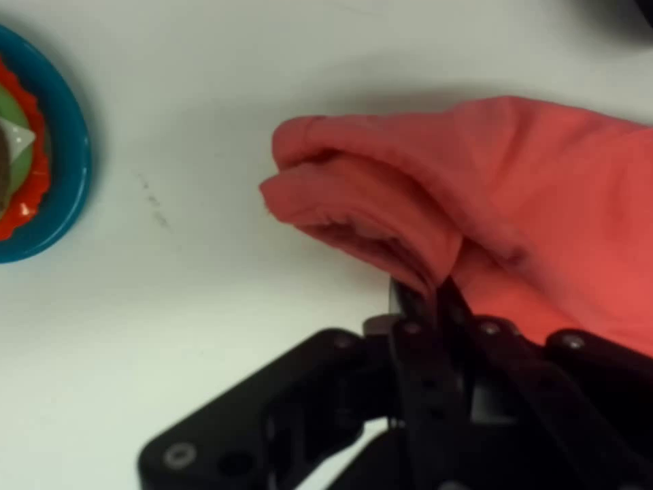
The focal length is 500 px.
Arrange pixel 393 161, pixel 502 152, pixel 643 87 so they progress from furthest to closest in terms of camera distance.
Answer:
pixel 643 87 → pixel 502 152 → pixel 393 161

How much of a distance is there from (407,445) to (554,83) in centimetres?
17.9

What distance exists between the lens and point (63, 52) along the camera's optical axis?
0.203 meters

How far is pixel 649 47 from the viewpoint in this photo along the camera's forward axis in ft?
0.663

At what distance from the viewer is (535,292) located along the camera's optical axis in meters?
0.206

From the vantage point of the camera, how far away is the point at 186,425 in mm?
93

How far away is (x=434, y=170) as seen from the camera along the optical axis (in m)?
0.166

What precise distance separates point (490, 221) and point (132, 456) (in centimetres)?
20.3

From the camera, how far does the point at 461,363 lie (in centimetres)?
13.0

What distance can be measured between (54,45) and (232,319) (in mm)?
136

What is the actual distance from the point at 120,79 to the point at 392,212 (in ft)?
0.420

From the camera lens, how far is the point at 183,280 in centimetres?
22.5

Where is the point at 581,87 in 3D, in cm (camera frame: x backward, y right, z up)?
(-20.6, 10.5, 6.5)

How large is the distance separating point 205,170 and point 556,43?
0.153m

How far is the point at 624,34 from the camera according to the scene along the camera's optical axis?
201 mm

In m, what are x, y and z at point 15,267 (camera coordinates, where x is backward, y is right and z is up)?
(-0.225, -0.140, -0.010)

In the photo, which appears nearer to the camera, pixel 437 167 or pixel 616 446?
pixel 616 446

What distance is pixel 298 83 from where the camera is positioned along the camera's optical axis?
0.206 metres

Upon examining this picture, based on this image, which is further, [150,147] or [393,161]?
[150,147]

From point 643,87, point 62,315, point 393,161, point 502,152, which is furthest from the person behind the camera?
point 62,315

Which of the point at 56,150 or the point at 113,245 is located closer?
the point at 56,150

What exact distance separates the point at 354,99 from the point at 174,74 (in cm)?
7.5

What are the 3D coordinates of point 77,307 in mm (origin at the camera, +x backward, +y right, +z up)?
(-229, -115, -29)
